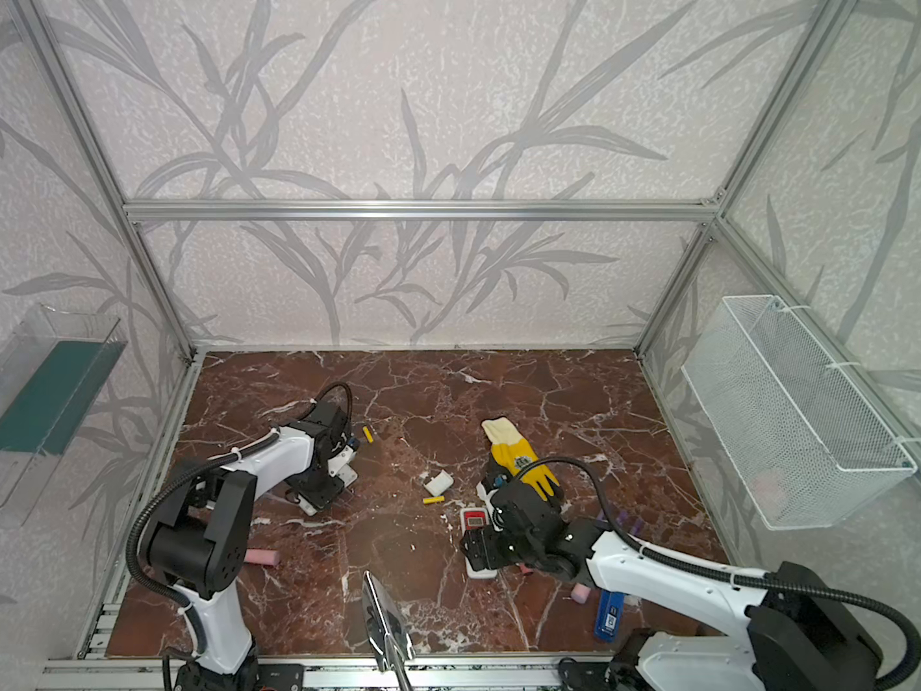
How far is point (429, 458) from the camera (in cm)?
104.0
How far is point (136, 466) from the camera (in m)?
1.063
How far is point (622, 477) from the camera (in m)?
1.015
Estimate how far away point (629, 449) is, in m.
1.057
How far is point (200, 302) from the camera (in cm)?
117.8
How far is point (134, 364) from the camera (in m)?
1.059
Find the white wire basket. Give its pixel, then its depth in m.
(777, 438), 0.818 m
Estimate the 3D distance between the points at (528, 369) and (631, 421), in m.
0.266
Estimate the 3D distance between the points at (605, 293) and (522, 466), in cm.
50.5
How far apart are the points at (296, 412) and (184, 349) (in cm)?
37.8
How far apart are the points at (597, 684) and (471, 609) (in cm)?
22.0
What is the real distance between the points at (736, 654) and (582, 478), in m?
0.504
